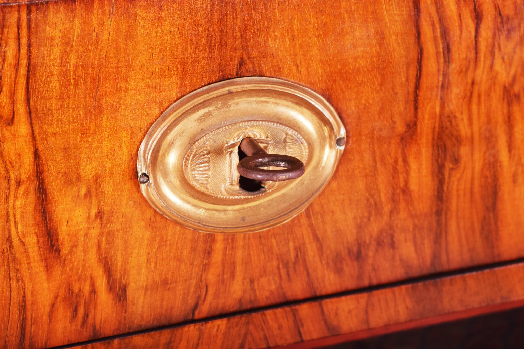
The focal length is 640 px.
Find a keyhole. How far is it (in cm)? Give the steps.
Location: (248, 181)
Edges: (238, 145), (253, 191)
Size in pixels = sqrt((253 - 238)**2 + (191 - 145)**2) = 48 px
Physical size ~ 1.7 cm
Depth = focal length * physical size / size in pixels = 640 * 1.7 / 48 = 22.7 cm
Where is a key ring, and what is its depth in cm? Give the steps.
Location: (267, 161)
Edges: (242, 158), (303, 173)
Size in pixels = sqrt((303 - 242)**2 + (173 - 158)**2) = 63 px
Physical size ~ 1.9 cm
Depth = focal length * physical size / size in pixels = 640 * 1.9 / 63 = 19.3 cm
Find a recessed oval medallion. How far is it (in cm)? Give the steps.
Location: (213, 154)
Edges: (141, 183), (340, 122)
Size in pixels = sqrt((340 - 141)**2 + (183 - 122)**2) = 208 px
Physical size ~ 7.0 cm
Depth = focal length * physical size / size in pixels = 640 * 7.0 / 208 = 21.5 cm
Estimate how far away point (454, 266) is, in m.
0.258
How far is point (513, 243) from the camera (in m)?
0.260
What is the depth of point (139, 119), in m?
0.202
